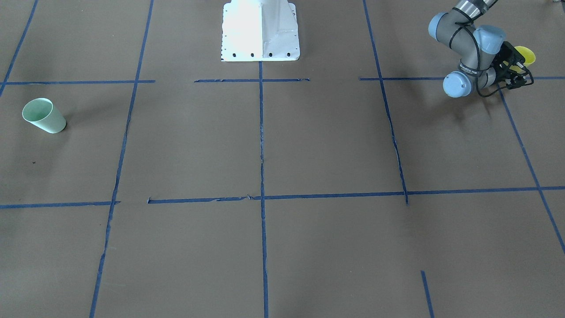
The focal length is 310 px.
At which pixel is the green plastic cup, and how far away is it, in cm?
(41, 112), 86.9 cm
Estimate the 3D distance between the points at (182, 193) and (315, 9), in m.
0.82
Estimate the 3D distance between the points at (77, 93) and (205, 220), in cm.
58.2
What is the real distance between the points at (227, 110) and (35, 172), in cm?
54.8
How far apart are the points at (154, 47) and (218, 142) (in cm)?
43.0
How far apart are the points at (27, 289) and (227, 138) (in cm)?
60.0
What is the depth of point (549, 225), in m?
0.84
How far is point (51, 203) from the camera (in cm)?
80.7
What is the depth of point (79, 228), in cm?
78.1
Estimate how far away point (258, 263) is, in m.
0.77
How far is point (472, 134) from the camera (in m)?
0.95
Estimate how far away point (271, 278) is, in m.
0.75
